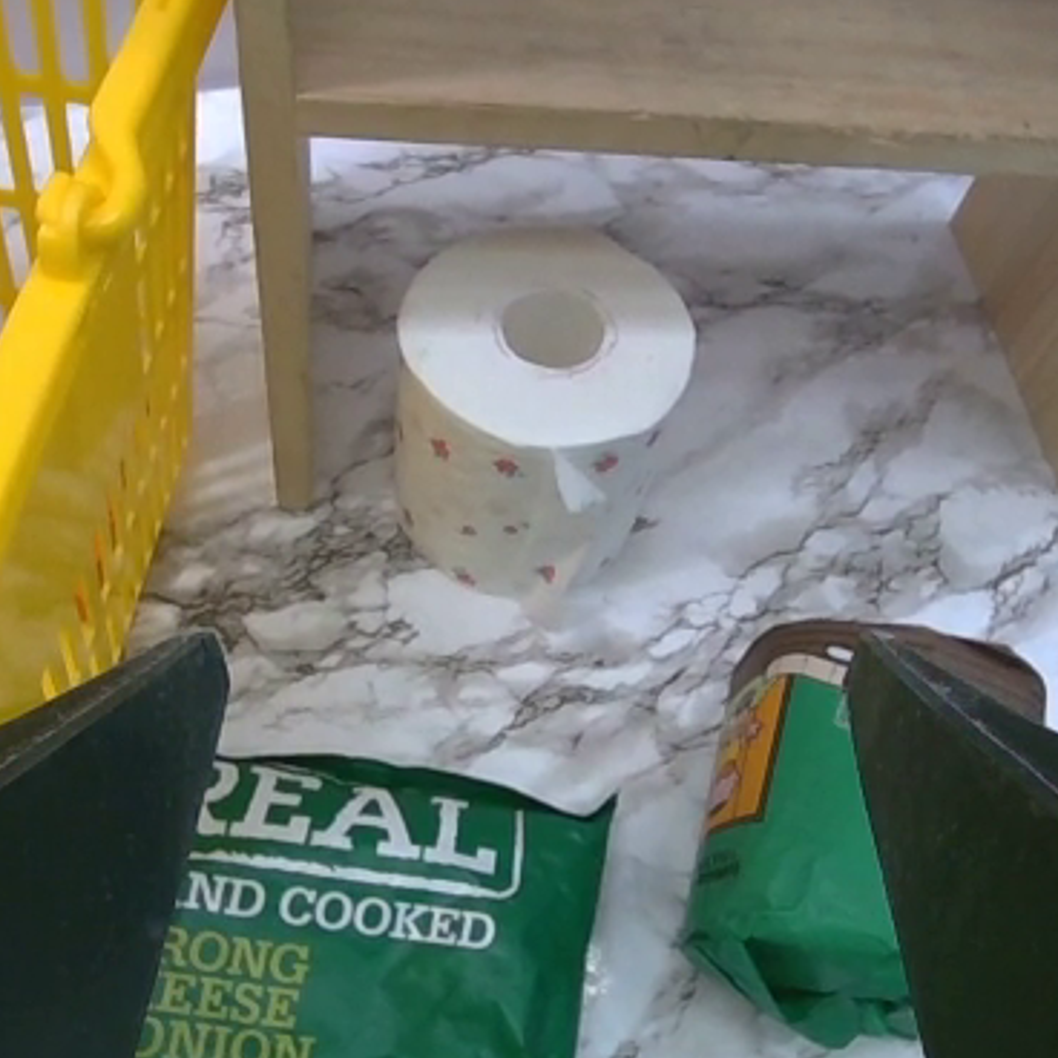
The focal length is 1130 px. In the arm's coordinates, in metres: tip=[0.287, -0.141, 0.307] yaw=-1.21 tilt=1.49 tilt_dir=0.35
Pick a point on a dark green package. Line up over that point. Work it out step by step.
Dark green package: at (786, 907)
Spot straight below the gripper: (428, 1035)
Error right in the image ≈ 0.102 m
Error up in the image ≈ 0.029 m
Image right, in the arm's axes = (cos(yaw), sin(yaw)) = (cos(-1.21), sin(-1.21)) = (0.353, -0.936)
Image up, in the arm's axes = (-sin(yaw), cos(yaw)) = (0.936, 0.353)
Move = error right × image right + error up × image up = 0.102 × (0.353, -0.936) + 0.029 × (0.936, 0.353) = (0.063, -0.085) m
New position = tip + move = (0.287, -0.141) + (0.063, -0.085) = (0.350, -0.226) m
Distance to move = √(0.063² + (-0.085)²) = 0.106 m
Lined up already (within 0.02 m)? 0.106 ≥ 0.02, so no
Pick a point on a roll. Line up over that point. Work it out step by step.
Roll: at (544, 340)
Spot straight below the gripper: (428, 1035)
Error right in the image ≈ 0.021 m
Error up in the image ≈ 0.232 m
Image right, in the arm's axes = (cos(yaw), sin(yaw)) = (cos(-1.21), sin(-1.21)) = (0.353, -0.936)
Image up, in the arm's axes = (-sin(yaw), cos(yaw)) = (0.936, 0.353)
Move = error right × image right + error up × image up = 0.021 × (0.353, -0.936) + 0.232 × (0.936, 0.353) = (0.225, 0.062) m
New position = tip + move = (0.287, -0.141) + (0.225, 0.062) = (0.512, -0.079) m
Distance to move = √(0.225² + 0.062²) = 0.233 m
Lined up already (within 0.02 m)? 0.233 ≥ 0.02, so no
